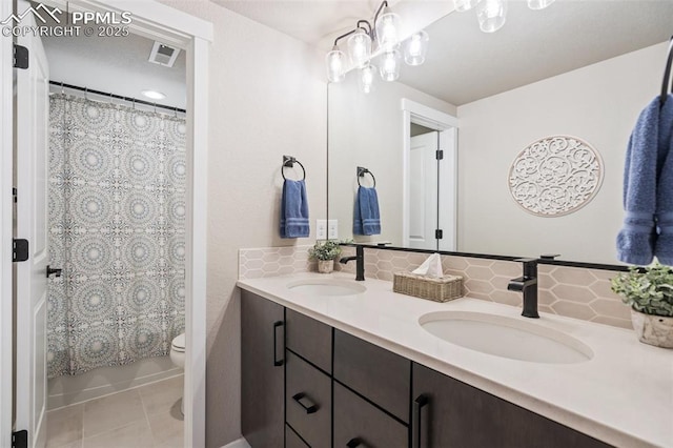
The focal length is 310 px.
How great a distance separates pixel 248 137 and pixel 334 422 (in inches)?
53.8

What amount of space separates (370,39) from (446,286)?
134cm

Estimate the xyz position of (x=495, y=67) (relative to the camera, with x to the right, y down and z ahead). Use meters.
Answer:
(0.62, -0.60, 1.20)

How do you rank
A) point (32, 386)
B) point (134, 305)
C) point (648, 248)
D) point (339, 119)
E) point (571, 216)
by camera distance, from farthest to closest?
point (134, 305) → point (339, 119) → point (32, 386) → point (571, 216) → point (648, 248)

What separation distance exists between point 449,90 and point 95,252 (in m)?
2.45

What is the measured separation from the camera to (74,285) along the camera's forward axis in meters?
2.10

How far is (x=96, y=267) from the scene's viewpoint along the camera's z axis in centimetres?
216

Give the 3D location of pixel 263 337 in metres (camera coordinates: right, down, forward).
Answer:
(-0.34, 0.52, 1.42)

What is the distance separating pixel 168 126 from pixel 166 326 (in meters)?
1.59

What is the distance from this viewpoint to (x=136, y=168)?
91.4 inches

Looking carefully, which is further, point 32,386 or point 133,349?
point 133,349

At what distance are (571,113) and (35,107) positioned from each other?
2168 millimetres

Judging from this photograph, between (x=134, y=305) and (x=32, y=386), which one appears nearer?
(x=32, y=386)

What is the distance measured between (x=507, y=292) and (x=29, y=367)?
197 cm

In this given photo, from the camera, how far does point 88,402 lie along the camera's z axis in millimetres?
2146

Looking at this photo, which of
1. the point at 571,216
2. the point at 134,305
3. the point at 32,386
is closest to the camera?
the point at 571,216

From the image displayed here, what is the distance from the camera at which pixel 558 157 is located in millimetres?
1000

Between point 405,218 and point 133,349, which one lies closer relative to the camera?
point 405,218

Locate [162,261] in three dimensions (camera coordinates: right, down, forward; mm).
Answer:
(-1369, 294, 2436)

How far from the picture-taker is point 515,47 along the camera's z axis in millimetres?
1146

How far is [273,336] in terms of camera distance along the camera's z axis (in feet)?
4.33

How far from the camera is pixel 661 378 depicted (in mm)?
610

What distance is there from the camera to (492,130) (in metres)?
1.18
